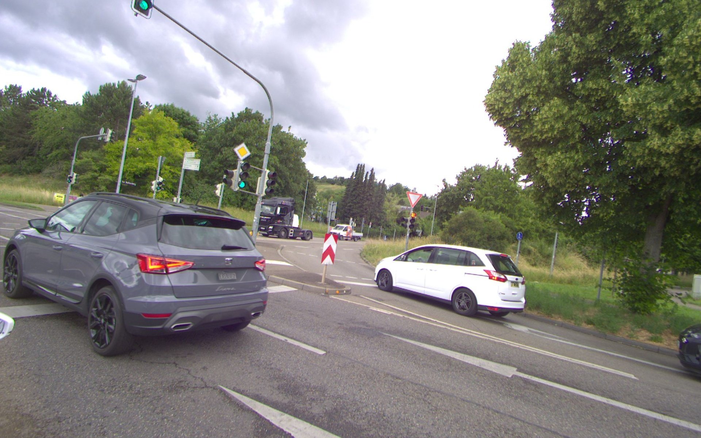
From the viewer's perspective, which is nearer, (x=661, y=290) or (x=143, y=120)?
(x=661, y=290)

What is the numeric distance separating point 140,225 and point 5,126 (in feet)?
232

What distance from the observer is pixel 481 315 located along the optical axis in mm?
9189

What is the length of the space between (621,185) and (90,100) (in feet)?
189

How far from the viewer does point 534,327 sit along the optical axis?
8724 millimetres

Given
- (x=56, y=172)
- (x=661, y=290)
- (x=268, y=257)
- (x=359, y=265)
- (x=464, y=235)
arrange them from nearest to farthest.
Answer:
(x=268, y=257) < (x=661, y=290) < (x=359, y=265) < (x=464, y=235) < (x=56, y=172)

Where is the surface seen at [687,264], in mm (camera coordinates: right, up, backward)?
(10483, -1070, -11253)

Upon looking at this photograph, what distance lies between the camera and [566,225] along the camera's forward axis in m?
12.1

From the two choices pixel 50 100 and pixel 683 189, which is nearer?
pixel 683 189

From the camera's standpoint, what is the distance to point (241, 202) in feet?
184

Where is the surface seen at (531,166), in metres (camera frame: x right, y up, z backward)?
(6.67, 2.24, -13.40)

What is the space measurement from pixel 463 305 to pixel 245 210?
168 feet

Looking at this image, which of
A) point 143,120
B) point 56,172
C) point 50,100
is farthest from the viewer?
point 50,100

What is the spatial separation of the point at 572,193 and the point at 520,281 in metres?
4.37

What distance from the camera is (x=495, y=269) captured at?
329 inches

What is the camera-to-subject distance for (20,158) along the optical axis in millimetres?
54016

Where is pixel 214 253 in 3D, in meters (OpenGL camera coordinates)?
(-1.30, -0.23, -3.39)

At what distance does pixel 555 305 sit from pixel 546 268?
18071mm

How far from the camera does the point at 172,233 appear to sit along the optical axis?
11.1ft

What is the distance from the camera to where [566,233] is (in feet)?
40.5

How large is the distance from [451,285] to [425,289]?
2.77 ft

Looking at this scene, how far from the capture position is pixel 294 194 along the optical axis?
2491 inches
